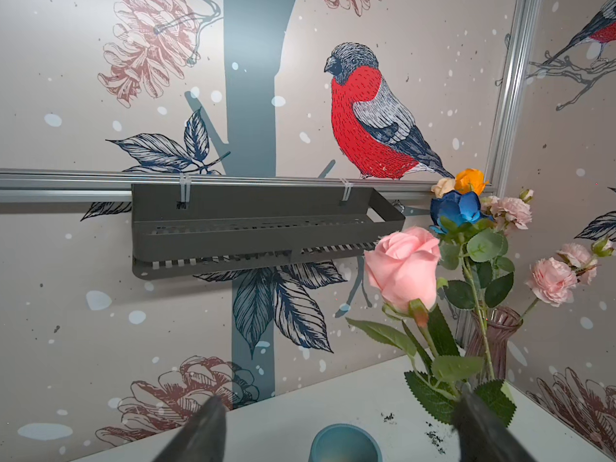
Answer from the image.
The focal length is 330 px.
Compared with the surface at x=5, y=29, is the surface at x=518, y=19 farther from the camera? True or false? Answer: true
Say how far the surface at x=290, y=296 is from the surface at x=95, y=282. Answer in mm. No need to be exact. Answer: 329 mm
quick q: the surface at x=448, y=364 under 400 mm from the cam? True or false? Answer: true
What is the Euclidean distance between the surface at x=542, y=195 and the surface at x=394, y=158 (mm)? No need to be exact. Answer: 360 mm
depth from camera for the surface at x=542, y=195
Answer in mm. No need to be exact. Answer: 707 mm
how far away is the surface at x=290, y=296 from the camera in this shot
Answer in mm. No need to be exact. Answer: 687 mm
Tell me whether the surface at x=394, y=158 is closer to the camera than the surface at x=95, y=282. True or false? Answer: false
